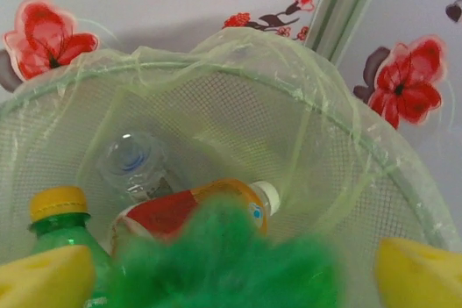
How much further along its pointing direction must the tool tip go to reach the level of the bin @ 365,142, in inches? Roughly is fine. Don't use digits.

four inches

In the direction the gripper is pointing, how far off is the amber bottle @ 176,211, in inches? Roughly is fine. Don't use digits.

four inches

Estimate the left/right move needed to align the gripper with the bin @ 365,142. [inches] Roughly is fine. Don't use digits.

right: three inches

